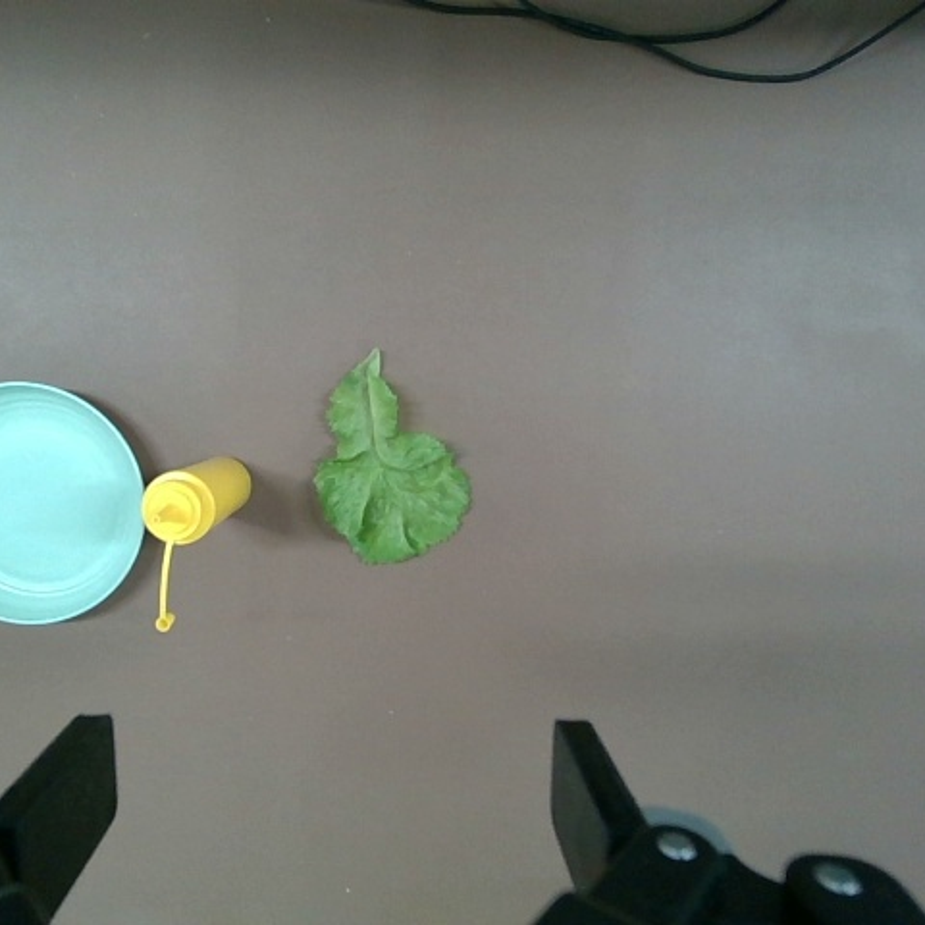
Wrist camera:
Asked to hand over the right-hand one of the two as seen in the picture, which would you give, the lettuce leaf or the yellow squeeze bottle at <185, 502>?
The lettuce leaf.
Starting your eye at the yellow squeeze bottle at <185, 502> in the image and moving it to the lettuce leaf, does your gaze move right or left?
Right.
